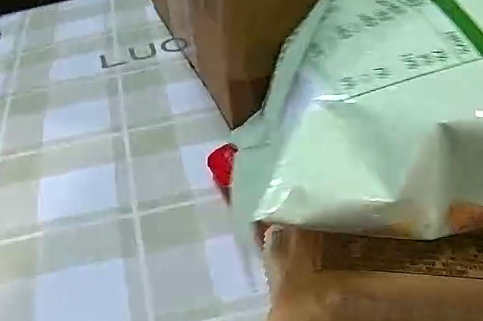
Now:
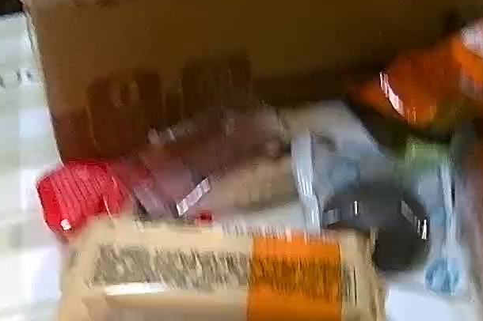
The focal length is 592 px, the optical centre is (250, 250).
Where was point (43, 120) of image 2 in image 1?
[197, 92]
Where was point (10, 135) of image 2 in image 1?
[158, 110]
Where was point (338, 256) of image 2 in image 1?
out of view
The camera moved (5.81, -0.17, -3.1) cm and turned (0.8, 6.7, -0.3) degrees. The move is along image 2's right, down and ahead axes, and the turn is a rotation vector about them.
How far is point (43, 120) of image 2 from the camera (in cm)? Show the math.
In image 1: (197, 92)
Lens distortion: too large to triangulate
Estimated depth ≈ 33.2 cm
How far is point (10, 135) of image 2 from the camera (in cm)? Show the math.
In image 1: (158, 110)
Lens distortion: too large to triangulate
Estimated depth ≈ 32.3 cm
